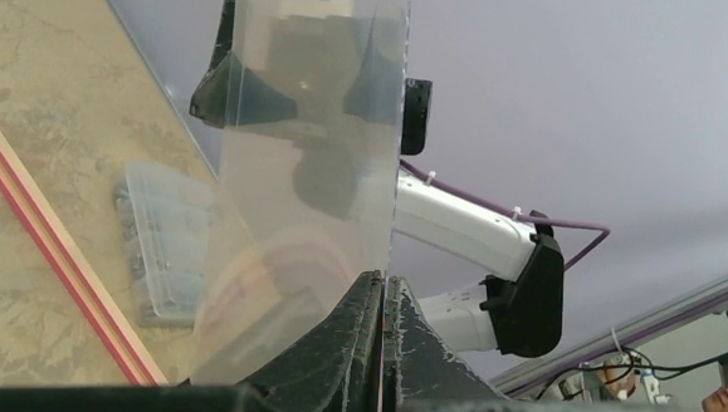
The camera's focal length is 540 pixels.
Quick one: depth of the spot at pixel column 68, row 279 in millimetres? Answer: around 562 millimetres
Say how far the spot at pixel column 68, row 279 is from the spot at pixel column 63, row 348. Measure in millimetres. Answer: around 70 millimetres
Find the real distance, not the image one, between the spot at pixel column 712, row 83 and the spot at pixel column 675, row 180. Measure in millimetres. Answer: around 144 millimetres
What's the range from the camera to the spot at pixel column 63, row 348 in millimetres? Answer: around 527 millimetres
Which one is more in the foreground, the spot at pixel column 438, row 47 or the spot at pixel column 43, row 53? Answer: the spot at pixel column 43, row 53
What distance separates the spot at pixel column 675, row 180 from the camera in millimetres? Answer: around 746 millimetres
